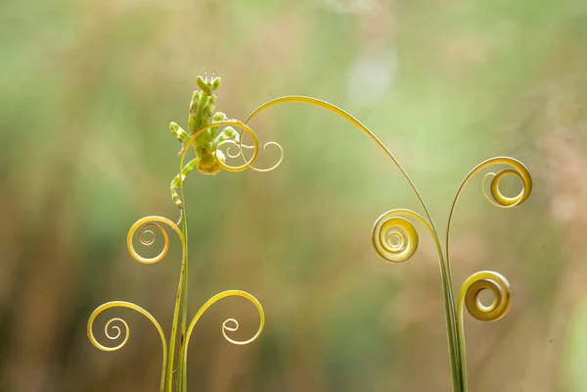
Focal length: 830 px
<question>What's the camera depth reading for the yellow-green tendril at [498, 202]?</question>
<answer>19.2 centimeters</answer>
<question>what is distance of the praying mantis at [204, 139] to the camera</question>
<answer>19.8 centimeters</answer>
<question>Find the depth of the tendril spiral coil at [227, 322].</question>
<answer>24.1 centimeters</answer>
